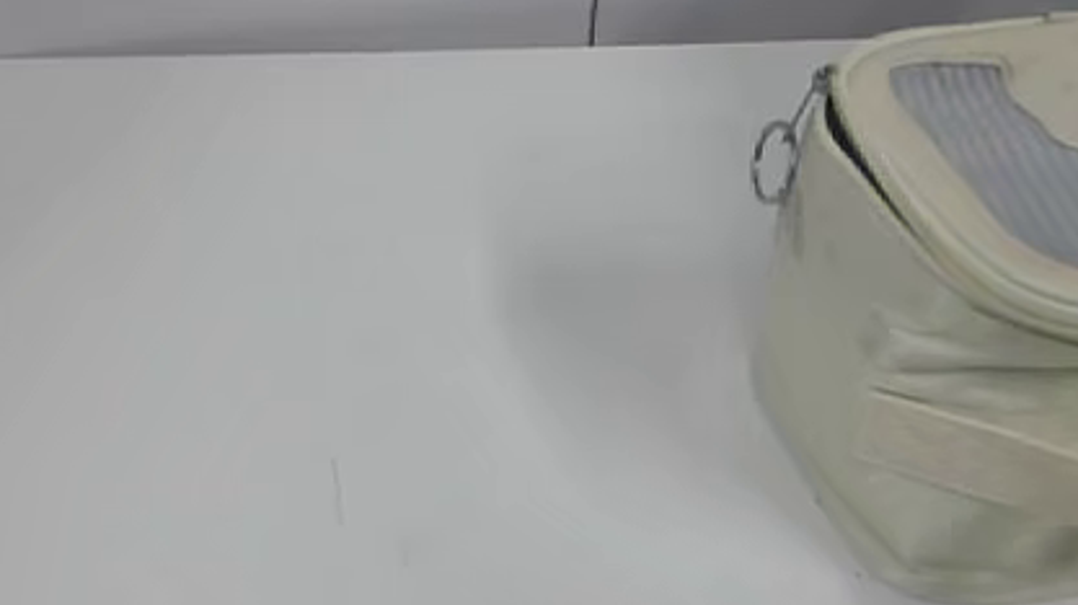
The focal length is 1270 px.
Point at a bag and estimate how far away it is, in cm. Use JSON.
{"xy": [1004, 391], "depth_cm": 39.2}
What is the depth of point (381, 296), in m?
0.57
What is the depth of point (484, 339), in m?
0.55
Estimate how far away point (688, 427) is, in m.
0.51
